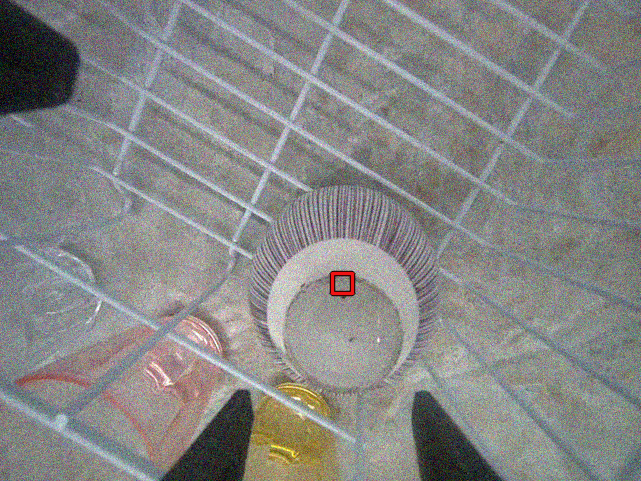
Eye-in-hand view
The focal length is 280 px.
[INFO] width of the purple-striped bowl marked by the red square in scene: 8.9 cm
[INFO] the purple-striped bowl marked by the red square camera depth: 10.8 cm
